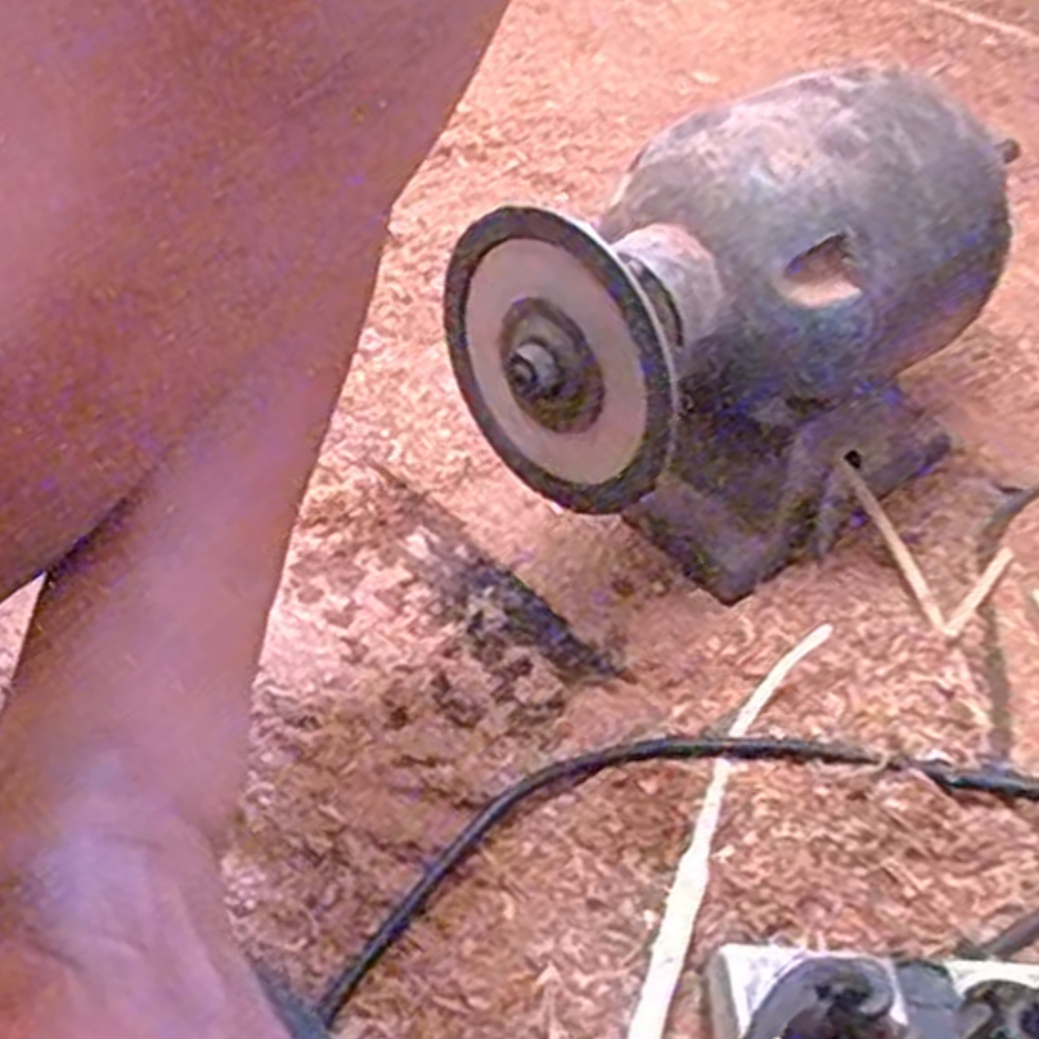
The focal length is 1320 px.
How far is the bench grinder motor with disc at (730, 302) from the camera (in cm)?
57.5
